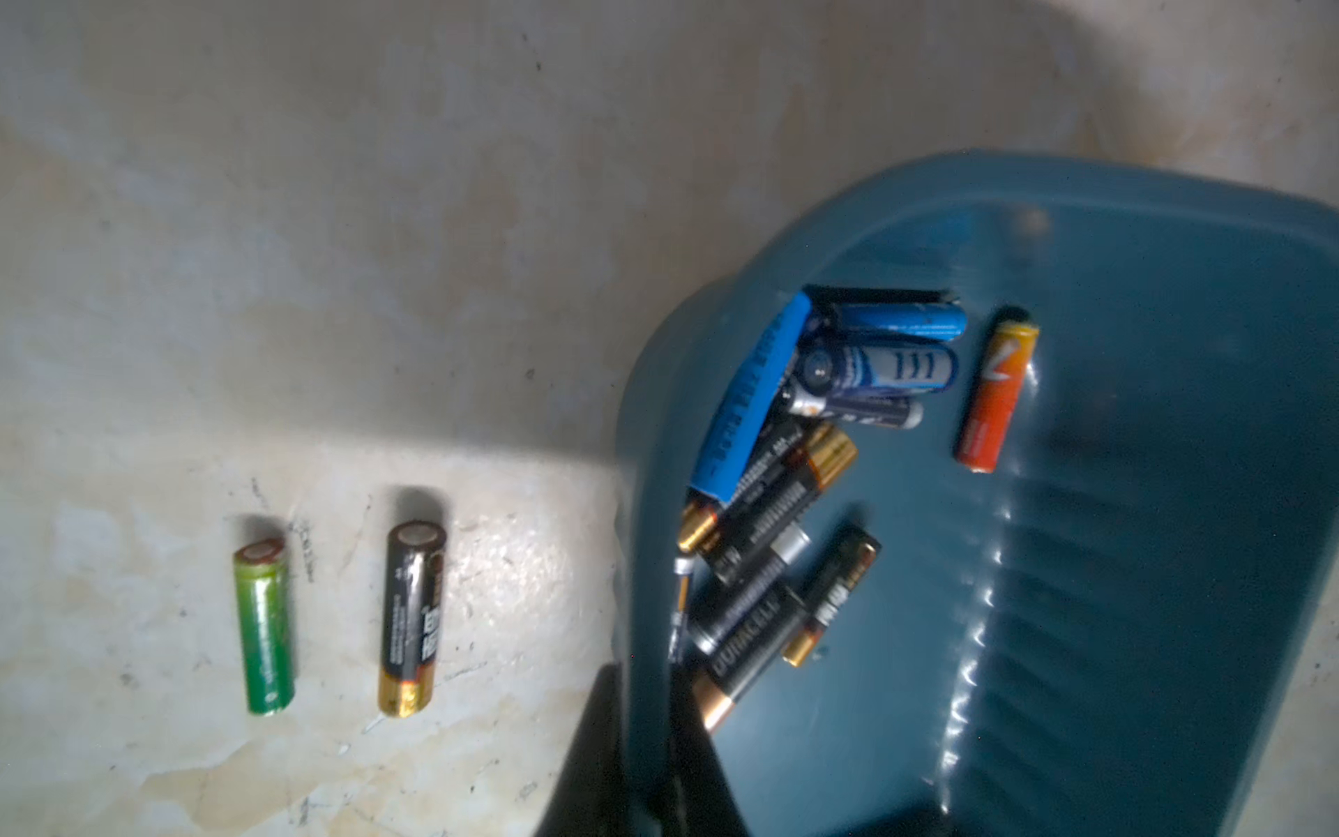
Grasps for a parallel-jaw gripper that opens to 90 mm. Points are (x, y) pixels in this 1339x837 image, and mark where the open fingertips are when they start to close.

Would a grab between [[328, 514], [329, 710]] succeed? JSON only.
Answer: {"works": false, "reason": "slips"}

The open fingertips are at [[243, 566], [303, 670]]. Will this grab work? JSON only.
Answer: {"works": false, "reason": "too_narrow"}

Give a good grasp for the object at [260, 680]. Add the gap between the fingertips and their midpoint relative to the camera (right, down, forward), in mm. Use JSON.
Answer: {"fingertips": [[199, 622], [344, 619]], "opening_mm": 33, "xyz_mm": [-98, 49, 122]}

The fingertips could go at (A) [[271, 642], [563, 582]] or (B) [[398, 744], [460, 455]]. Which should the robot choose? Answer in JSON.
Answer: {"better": "B", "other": "blocked"}

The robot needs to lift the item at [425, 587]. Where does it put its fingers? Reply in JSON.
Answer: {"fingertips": [[342, 608], [485, 612]]}

